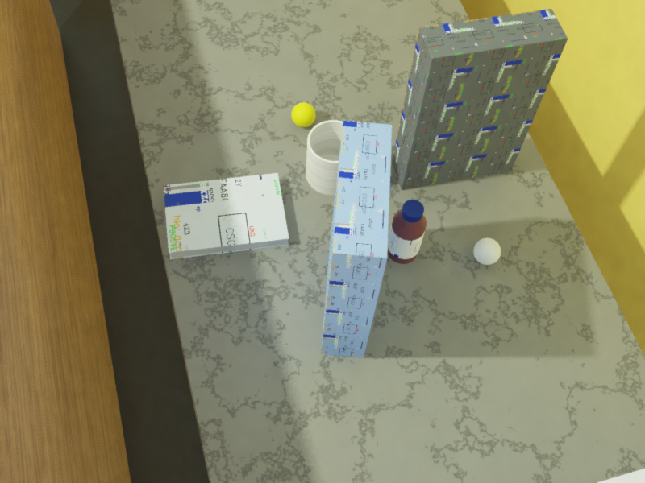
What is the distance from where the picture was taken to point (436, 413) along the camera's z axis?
3.476ft

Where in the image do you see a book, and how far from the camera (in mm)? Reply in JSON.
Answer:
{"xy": [224, 216], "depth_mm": 1181}

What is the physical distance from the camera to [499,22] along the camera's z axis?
103.0 cm

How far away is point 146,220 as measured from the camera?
2200 millimetres

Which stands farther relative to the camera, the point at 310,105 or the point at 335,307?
the point at 310,105

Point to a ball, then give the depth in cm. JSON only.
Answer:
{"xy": [487, 251], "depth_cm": 115.1}

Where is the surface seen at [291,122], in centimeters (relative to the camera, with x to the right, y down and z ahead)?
(-5.2, -19.7, 130.4)

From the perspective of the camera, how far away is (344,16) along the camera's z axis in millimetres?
1437

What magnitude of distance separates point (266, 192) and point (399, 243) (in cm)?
22.5

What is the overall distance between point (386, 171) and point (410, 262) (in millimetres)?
294

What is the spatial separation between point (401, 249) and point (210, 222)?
0.29m

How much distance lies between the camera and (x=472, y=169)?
124.0 centimetres

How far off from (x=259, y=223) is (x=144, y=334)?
0.96 m

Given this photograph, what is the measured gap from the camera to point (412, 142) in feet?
3.74

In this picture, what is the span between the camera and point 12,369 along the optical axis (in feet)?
3.08

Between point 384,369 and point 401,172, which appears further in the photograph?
point 401,172

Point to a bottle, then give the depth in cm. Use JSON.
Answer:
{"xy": [406, 233], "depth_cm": 110.5}

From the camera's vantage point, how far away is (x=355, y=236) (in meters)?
0.86

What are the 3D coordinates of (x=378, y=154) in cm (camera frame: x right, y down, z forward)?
(6.6, -10.2, 92.3)

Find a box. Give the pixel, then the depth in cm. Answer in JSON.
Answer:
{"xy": [474, 96], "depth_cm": 107.9}

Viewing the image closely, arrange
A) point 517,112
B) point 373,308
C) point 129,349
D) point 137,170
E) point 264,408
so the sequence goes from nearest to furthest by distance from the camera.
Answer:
point 373,308
point 264,408
point 517,112
point 129,349
point 137,170
